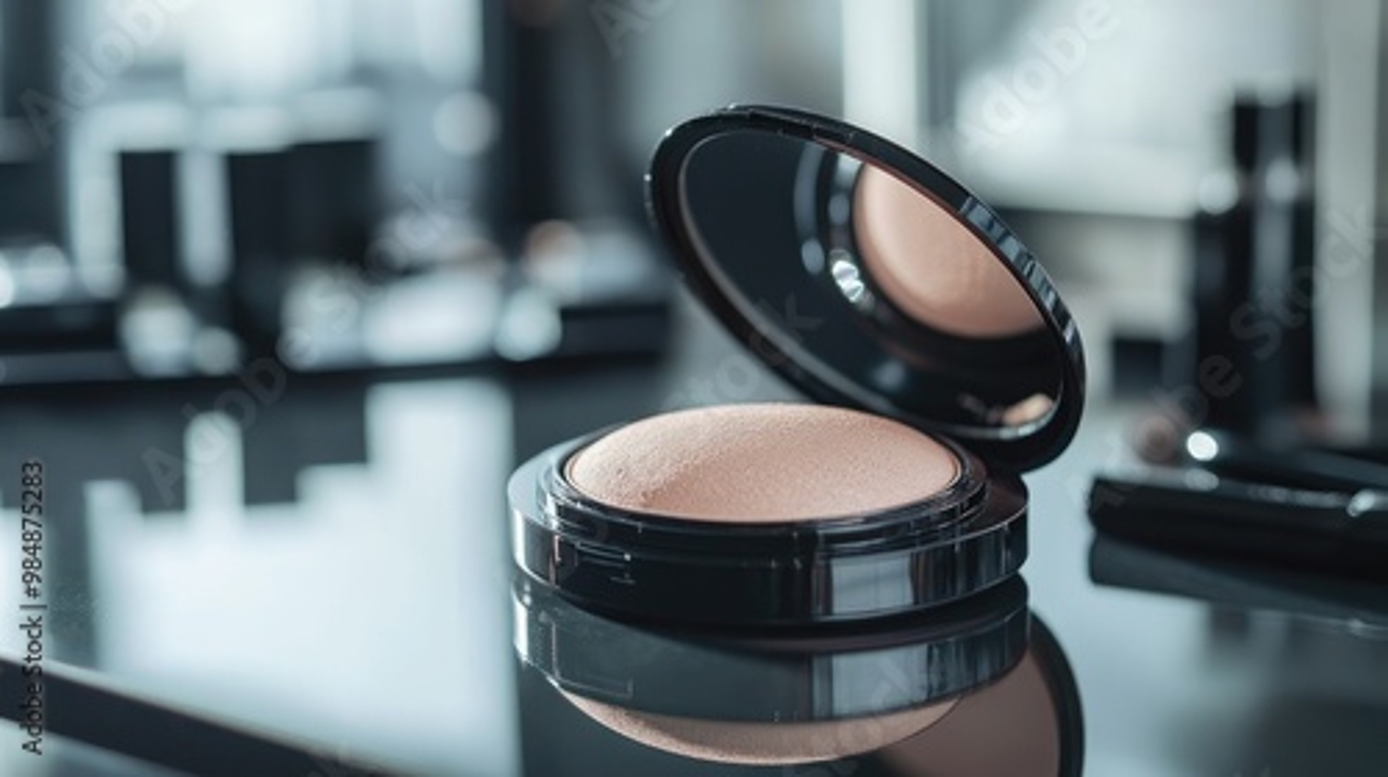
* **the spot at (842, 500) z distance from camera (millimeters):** 450
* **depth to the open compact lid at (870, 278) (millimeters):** 512
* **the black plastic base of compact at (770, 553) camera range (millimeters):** 441
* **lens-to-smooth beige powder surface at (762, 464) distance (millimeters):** 457
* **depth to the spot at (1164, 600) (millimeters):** 476
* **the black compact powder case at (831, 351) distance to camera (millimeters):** 514
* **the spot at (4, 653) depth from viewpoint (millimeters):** 452
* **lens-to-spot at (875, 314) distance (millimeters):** 514
